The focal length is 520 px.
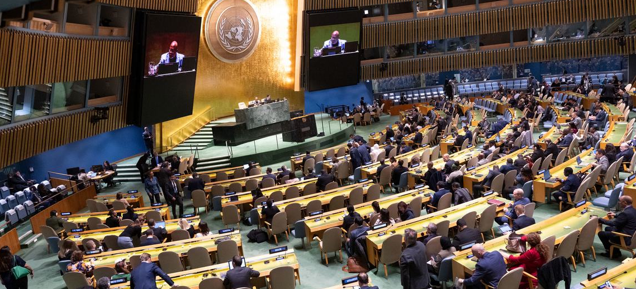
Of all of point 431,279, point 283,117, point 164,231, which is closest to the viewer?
point 431,279

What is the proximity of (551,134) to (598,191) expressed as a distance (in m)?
4.81

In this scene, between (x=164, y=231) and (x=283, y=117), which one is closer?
(x=164, y=231)

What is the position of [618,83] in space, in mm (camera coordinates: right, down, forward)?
(16063, -3273, 28075)

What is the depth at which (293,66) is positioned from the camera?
3006 centimetres

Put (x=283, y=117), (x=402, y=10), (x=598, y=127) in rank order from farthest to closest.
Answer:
(x=402, y=10) > (x=283, y=117) > (x=598, y=127)

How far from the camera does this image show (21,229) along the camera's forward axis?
14589 millimetres

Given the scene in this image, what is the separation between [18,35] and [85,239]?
5525mm

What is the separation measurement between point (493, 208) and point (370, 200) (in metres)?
3.49

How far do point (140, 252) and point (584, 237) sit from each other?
26.3 ft

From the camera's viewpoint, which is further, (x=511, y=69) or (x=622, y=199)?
(x=511, y=69)

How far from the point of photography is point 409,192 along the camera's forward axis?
12455mm

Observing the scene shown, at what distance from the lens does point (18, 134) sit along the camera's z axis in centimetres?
1403

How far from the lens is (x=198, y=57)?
83.4 ft

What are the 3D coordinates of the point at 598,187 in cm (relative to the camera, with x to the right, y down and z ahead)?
(716, 110, 1338)

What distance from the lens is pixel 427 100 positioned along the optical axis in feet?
117

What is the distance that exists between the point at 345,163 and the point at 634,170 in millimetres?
8051

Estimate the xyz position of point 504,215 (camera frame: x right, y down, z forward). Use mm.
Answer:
(3725, 1424, 10491)

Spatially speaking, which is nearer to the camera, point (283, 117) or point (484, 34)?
point (283, 117)

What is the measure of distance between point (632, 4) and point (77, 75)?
27237mm

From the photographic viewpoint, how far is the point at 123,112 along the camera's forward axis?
1904cm

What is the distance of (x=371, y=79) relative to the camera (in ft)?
103

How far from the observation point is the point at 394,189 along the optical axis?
1571 centimetres
